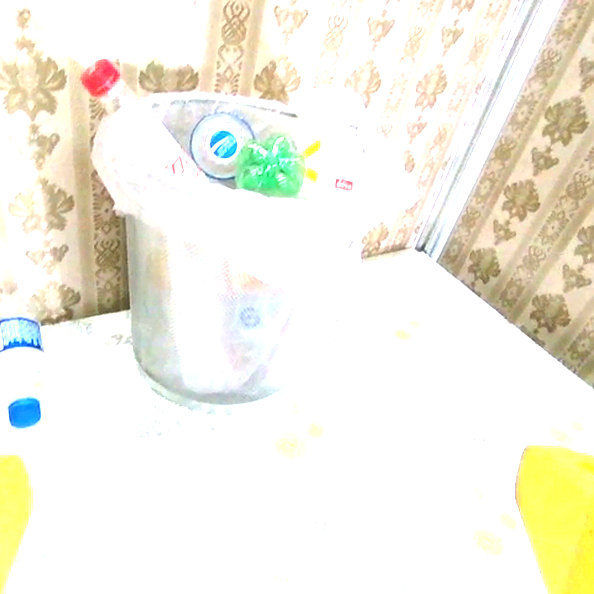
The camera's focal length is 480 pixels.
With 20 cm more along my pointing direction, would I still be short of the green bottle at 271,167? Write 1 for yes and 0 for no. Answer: 1
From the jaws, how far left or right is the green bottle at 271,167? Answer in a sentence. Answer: To line the gripper up with the green bottle at 271,167, it needs to move 0.6 cm to the right.
